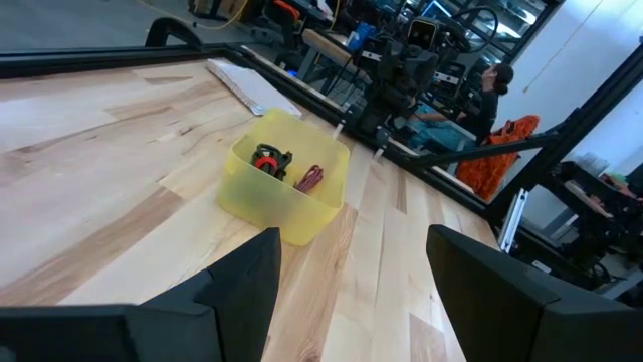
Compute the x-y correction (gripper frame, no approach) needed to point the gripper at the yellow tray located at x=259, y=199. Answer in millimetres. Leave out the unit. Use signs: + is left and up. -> +76, -71
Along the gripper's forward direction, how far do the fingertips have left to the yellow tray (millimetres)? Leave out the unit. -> 206
